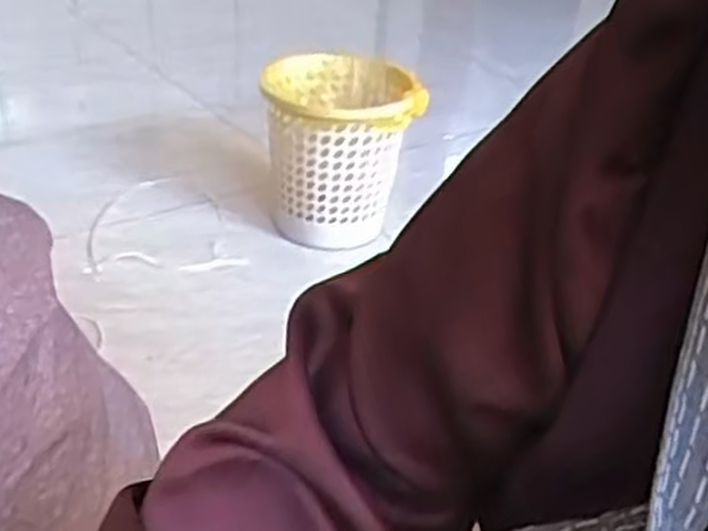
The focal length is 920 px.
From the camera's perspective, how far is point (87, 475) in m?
0.823

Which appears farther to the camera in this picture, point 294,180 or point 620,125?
point 294,180

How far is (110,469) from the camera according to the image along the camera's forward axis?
88.2cm

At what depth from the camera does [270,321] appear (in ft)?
4.650

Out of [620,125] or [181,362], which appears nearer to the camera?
[620,125]

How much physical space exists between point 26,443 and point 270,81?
3.931ft

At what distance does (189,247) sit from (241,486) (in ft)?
4.503

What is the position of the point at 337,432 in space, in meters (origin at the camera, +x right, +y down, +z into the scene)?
(-0.006, 0.063, 0.347)

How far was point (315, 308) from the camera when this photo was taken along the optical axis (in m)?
0.355

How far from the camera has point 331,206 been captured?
1695 millimetres

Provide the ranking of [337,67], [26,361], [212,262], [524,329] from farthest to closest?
[337,67] > [212,262] > [26,361] > [524,329]

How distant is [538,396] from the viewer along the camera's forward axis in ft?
0.940

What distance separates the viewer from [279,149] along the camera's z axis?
1689 mm

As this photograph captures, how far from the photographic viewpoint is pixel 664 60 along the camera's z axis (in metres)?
0.235

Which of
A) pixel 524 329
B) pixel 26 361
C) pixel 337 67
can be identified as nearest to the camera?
pixel 524 329

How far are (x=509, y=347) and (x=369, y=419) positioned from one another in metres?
0.069

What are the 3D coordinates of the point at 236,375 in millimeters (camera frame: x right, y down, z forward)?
(-167, 156, 1308)

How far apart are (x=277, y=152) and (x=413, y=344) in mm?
1406

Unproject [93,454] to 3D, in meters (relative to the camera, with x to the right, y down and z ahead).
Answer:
(-0.241, 0.175, 0.841)

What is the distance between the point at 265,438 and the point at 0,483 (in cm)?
47.5

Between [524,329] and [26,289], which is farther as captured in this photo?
[26,289]

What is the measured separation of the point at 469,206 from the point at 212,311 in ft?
4.108

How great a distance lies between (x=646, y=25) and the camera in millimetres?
234
